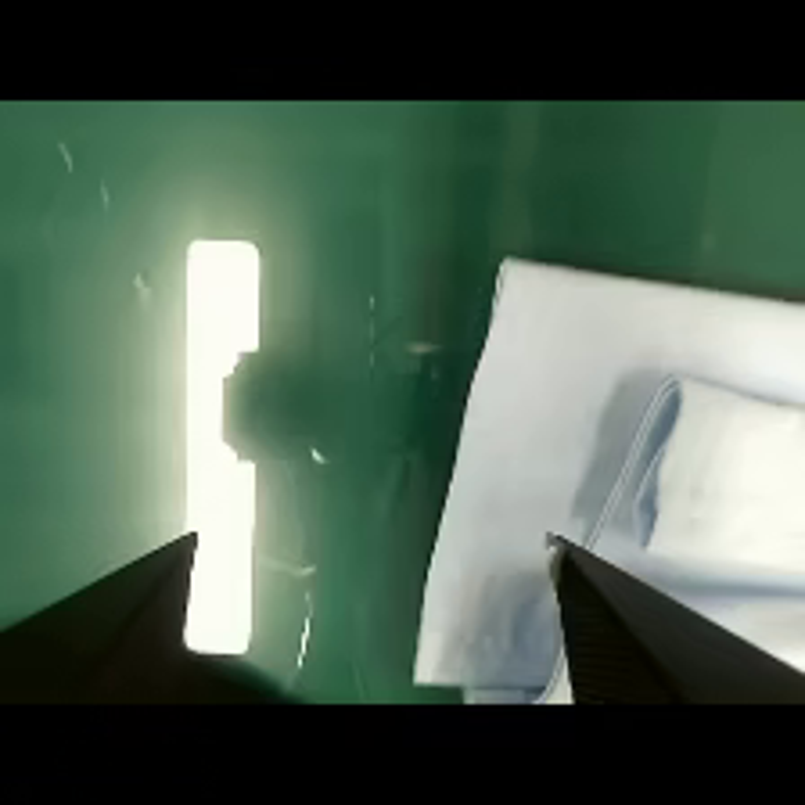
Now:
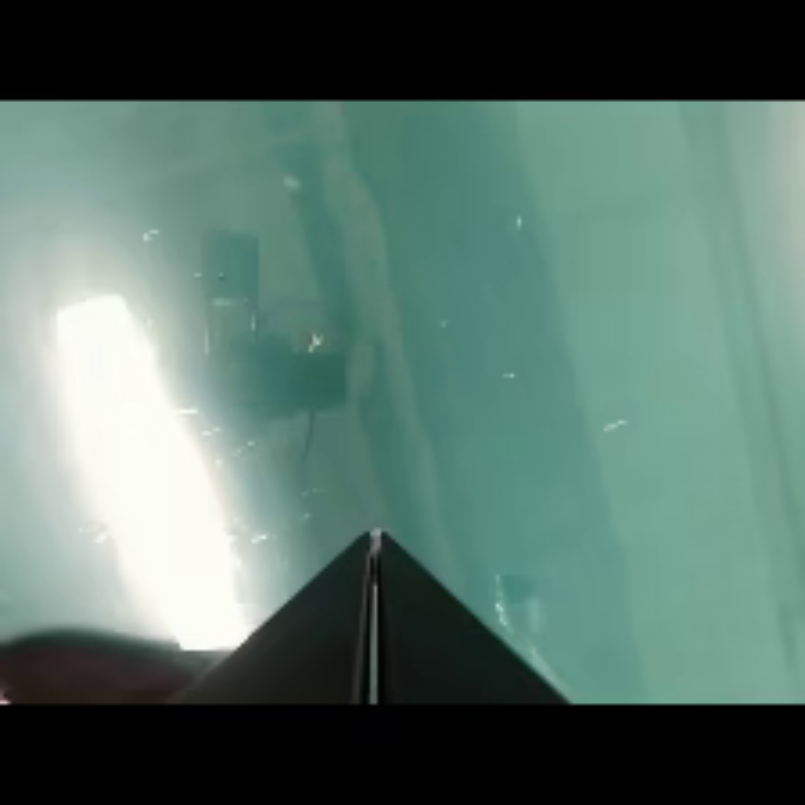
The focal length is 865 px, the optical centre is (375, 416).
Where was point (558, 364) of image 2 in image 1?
out of view
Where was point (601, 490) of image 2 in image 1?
out of view
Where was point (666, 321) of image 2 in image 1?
out of view
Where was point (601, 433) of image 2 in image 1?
out of view
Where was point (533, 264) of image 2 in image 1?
out of view
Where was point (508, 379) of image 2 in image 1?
out of view
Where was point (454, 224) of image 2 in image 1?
out of view
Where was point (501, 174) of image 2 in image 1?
out of view
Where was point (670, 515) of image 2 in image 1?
out of view
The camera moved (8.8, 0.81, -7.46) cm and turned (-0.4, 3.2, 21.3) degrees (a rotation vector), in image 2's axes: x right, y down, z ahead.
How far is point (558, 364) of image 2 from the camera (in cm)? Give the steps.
Match in image 1: out of view, so can't triangulate
Depth by eye ≈ 36.8 cm
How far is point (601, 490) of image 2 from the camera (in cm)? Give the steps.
Match in image 1: out of view, so can't triangulate
Depth by eye ≈ 38.3 cm
